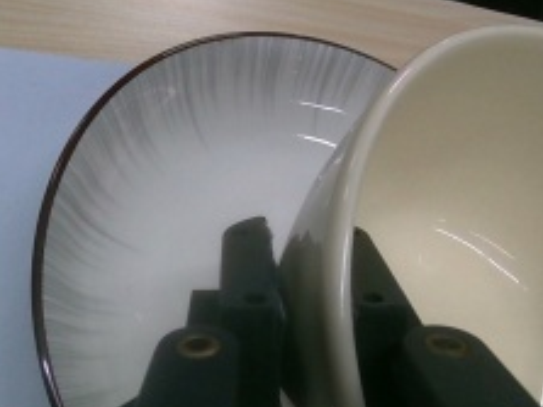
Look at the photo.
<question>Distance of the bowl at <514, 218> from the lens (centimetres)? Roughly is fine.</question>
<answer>About 14 centimetres from the camera.</answer>
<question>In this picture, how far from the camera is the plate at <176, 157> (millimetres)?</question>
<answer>I'd say 163 millimetres.</answer>
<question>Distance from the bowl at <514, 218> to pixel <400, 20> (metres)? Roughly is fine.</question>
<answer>Somewhere around 0.19 metres.</answer>
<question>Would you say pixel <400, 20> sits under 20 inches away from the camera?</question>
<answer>Yes.</answer>
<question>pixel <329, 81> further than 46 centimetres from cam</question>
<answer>No.</answer>
